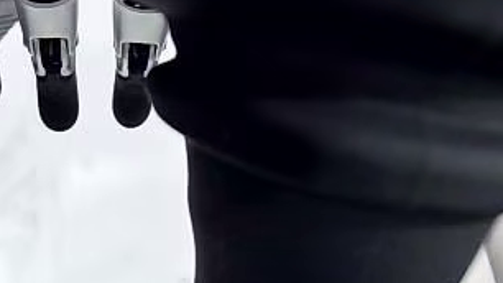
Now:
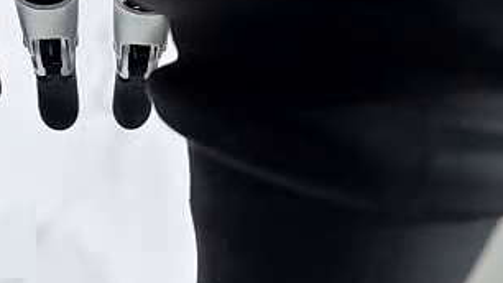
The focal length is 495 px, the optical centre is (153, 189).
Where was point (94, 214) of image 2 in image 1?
hidden
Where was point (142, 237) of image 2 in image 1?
hidden
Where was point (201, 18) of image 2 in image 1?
on the gripper
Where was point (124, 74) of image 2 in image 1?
on the gripper
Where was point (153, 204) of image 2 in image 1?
hidden
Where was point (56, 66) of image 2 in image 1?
on the gripper
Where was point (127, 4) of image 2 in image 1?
on the gripper
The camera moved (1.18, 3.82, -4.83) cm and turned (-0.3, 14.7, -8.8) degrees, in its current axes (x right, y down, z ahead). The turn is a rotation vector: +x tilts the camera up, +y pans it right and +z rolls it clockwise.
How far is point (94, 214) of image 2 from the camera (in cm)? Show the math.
In image 1: hidden, so can't triangulate
Estimated depth ≈ 46.2 cm
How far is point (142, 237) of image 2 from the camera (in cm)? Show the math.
In image 1: hidden, so can't triangulate
Estimated depth ≈ 51.6 cm
